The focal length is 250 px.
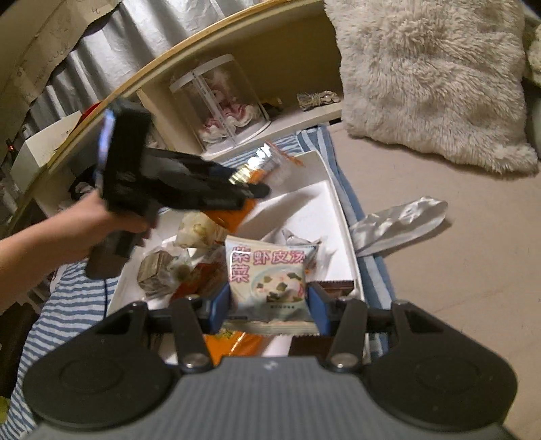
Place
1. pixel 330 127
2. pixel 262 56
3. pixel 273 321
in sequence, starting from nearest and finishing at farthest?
1. pixel 273 321
2. pixel 330 127
3. pixel 262 56

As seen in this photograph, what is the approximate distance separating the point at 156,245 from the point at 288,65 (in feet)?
2.04

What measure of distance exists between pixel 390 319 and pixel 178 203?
0.18 m

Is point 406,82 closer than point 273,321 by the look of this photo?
No

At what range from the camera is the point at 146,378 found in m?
0.05

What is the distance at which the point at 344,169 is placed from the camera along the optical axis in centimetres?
38.1

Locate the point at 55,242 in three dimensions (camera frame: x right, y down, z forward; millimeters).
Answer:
(-183, 11, 156)

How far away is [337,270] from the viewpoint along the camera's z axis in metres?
0.24

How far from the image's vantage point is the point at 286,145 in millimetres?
481

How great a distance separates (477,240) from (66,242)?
397 millimetres

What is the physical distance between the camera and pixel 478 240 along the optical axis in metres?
0.20

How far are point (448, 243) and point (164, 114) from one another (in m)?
0.63

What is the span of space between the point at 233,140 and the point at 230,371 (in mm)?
583

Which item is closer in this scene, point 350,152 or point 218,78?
point 350,152

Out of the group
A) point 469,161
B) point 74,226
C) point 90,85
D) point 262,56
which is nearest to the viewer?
point 74,226

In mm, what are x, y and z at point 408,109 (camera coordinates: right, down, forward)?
(197, -171, 288)

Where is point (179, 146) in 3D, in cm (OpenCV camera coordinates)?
(-23.1, -21.2, 58.6)

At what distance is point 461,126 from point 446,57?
0.316ft

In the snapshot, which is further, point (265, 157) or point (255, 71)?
point (255, 71)

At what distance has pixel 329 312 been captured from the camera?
95mm

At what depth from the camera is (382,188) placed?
0.32 m

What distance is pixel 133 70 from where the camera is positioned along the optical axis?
0.69 m

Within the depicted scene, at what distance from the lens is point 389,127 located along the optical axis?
0.34 meters
